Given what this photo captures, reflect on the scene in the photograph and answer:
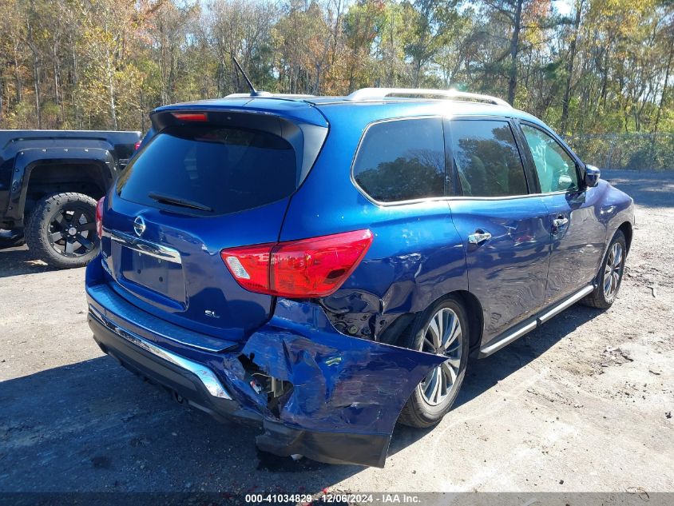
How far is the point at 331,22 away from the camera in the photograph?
42000 mm

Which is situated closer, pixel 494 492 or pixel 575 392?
pixel 494 492

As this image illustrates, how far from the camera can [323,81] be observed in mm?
44812

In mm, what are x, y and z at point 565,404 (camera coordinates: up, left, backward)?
(-992, -1504, -3450)

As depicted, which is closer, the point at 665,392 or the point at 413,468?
the point at 413,468

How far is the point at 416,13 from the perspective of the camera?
3594cm

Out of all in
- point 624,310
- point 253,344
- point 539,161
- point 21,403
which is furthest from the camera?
point 624,310

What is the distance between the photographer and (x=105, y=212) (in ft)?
9.95

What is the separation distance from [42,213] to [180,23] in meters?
41.9

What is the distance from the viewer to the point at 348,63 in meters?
43.7

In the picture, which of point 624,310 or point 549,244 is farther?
point 624,310

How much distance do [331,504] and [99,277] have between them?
182 centimetres

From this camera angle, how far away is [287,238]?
7.09 ft

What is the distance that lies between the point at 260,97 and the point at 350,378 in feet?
5.27

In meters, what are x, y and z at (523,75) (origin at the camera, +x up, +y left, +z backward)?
(10.32, -10.85, -30.54)

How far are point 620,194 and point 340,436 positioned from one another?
411 cm

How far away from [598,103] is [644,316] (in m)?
42.7

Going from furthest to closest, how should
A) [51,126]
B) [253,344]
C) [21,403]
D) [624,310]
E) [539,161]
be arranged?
1. [51,126]
2. [624,310]
3. [539,161]
4. [21,403]
5. [253,344]

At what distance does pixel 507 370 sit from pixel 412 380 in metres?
1.77

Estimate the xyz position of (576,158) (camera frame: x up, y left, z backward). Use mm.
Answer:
(791, -2009, -4408)

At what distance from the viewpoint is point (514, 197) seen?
3.48 meters

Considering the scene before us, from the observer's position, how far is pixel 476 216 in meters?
3.03

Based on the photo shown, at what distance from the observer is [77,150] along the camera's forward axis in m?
5.85
